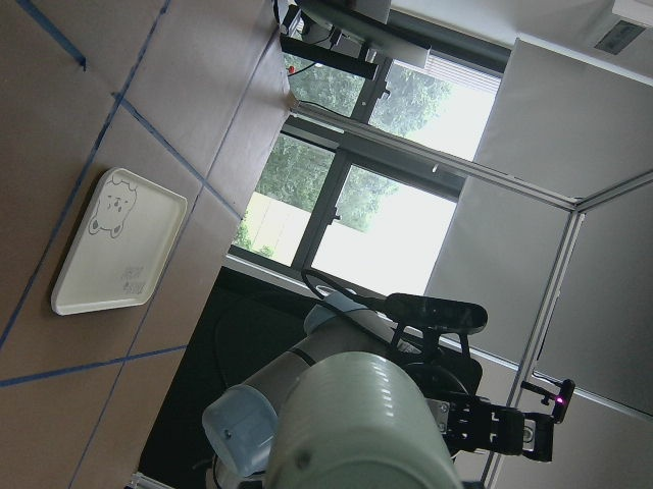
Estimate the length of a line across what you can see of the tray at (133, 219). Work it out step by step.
Real size ≈ 22.4 cm
Opposite edges: (95, 310), (148, 181)
Size in the image = √((148 - 95)² + (310 - 181)²) = 139 px
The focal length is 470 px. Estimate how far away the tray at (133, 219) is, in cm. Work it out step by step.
Depth = focal length · real size / size in the image = 470 · 22.4 / 139 = 75.7 cm
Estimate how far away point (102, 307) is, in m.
0.77
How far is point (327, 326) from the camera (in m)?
0.54
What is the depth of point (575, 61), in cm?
267.9
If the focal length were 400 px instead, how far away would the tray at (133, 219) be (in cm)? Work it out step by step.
Depth = focal length · real size / size in the image = 400 · 22.4 / 139 = 64.5 cm
